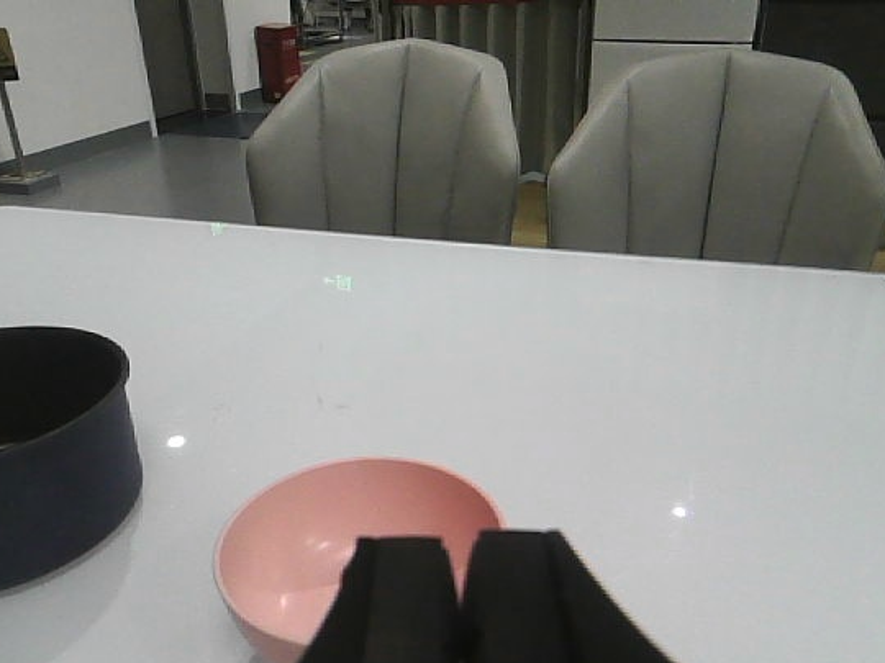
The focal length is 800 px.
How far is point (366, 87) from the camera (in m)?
1.346
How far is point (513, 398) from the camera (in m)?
0.601
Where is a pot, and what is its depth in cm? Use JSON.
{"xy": [12, 451], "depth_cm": 39.7}
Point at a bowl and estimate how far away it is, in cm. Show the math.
Position in the image: (315, 532)
Edges: (225, 601), (478, 488)
Size in the image = √((478 - 225)² + (601 - 488)²) = 277 px
Physical size ≈ 13.0 cm
Depth = focal length × physical size / size in the image = 800 × 13.0 / 277 = 37.5 cm
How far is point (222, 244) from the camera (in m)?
0.927
